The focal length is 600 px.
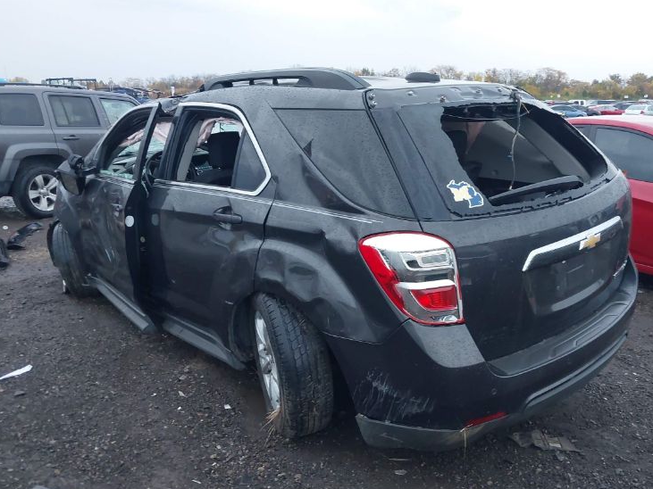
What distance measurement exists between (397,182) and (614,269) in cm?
137

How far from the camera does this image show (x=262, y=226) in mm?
2919

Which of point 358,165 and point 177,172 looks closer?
point 358,165

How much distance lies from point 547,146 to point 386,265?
1.59m

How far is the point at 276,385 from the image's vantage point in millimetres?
3066

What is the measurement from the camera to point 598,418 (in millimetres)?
3279

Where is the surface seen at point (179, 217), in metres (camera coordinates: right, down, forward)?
(-0.84, -0.16, 3.52)

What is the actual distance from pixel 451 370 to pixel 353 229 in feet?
2.26

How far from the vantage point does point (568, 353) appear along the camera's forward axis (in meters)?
2.61

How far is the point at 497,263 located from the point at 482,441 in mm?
1185

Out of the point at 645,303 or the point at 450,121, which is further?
the point at 645,303

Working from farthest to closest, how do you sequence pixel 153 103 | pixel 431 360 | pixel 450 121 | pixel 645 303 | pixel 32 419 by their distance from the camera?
pixel 645 303 → pixel 153 103 → pixel 32 419 → pixel 450 121 → pixel 431 360

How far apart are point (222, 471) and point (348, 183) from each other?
5.01ft

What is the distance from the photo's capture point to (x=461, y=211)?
2.44m

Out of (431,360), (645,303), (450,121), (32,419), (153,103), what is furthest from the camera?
(645,303)

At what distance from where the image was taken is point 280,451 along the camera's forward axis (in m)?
3.07

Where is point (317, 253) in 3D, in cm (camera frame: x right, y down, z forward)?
(-4, 4, 265)

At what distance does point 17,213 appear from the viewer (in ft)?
30.9

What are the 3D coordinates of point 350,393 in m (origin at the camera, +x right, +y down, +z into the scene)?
(0.11, 0.65, 2.64)

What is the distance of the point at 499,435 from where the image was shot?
124 inches

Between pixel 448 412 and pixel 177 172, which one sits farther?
pixel 177 172

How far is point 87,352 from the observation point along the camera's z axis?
14.0ft

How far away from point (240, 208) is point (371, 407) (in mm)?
1194
